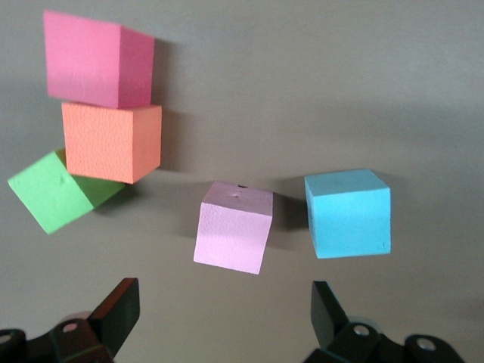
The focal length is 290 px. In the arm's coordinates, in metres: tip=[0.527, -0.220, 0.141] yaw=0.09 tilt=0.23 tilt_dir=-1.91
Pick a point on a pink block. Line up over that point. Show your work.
Pink block: pixel (233, 227)
Spot straight below the gripper: (242, 227)
Offset right in the picture ≈ -0.008 m
Offset up in the picture ≈ 0.001 m
Picture right, in the arm's axes = (cos(yaw), sin(yaw)) = (cos(0.09), sin(0.09)) = (0.996, 0.090)
Picture up, in the arm's axes = (-sin(yaw), cos(yaw)) = (-0.090, 0.996)
Move = offset right * picture right + offset up * picture up = -0.008 * (0.996, 0.090) + 0.001 * (-0.090, 0.996) = (-0.008, 0.000) m
Target = tip + move = (0.527, -0.220) + (-0.008, 0.000) = (0.519, -0.220) m
Distance to move = sqrt((-0.008)^2 + 0.000^2) = 0.008 m
Lined up before moving (within 0.02 m)? 0.008 < 0.02, so yes
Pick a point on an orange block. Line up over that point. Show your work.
Orange block: pixel (112, 142)
Spot straight below the gripper: (242, 227)
Offset right in the picture ≈ -0.104 m
Offset up in the picture ≈ 0.073 m
Picture right, in the arm's axes = (cos(yaw), sin(yaw)) = (cos(0.09), sin(0.09)) = (0.996, 0.090)
Picture up, in the arm's axes = (-sin(yaw), cos(yaw)) = (-0.090, 0.996)
Move = offset right * picture right + offset up * picture up = -0.104 * (0.996, 0.090) + 0.073 * (-0.090, 0.996) = (-0.110, 0.063) m
Target = tip + move = (0.527, -0.220) + (-0.110, 0.063) = (0.417, -0.157) m
Distance to move = sqrt((-0.110)^2 + 0.063^2) = 0.127 m
Lined up before moving (within 0.02 m)? 0.127 >= 0.02, so no
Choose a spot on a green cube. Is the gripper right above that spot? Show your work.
Green cube: pixel (53, 190)
Spot straight below the gripper: (242, 227)
Offset right in the picture ≈ -0.169 m
Offset up in the picture ≈ 0.030 m
Picture right, in the arm's axes = (cos(yaw), sin(yaw)) = (cos(0.09), sin(0.09)) = (0.996, 0.090)
Picture up, in the arm's axes = (-sin(yaw), cos(yaw)) = (-0.090, 0.996)
Move = offset right * picture right + offset up * picture up = -0.169 * (0.996, 0.090) + 0.030 * (-0.090, 0.996) = (-0.171, 0.015) m
Target = tip + move = (0.527, -0.220) + (-0.171, 0.015) = (0.356, -0.205) m
Distance to move = sqrt((-0.171)^2 + 0.015^2) = 0.172 m
Lined up (within 0.02 m)? 0.172 >= 0.02, so no
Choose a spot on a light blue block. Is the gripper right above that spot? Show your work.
Light blue block: pixel (349, 212)
Spot straight below the gripper: (242, 227)
Offset right in the picture ≈ 0.087 m
Offset up in the picture ≈ 0.014 m
Picture right, in the arm's axes = (cos(yaw), sin(yaw)) = (cos(0.09), sin(0.09)) = (0.996, 0.090)
Picture up, in the arm's axes = (-sin(yaw), cos(yaw)) = (-0.090, 0.996)
Move = offset right * picture right + offset up * picture up = 0.087 * (0.996, 0.090) + 0.014 * (-0.090, 0.996) = (0.085, 0.022) m
Target = tip + move = (0.527, -0.220) + (0.085, 0.022) = (0.612, -0.198) m
Distance to move = sqrt(0.085^2 + 0.022^2) = 0.088 m
Lined up (within 0.02 m)? 0.088 >= 0.02, so no
